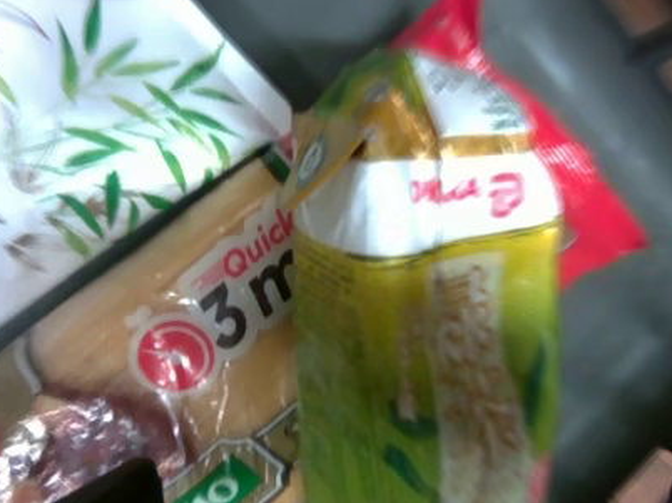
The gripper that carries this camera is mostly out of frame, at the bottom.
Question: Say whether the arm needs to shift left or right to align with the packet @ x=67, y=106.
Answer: Left, I think.

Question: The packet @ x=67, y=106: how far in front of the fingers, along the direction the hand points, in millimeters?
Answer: Something like 54 mm.

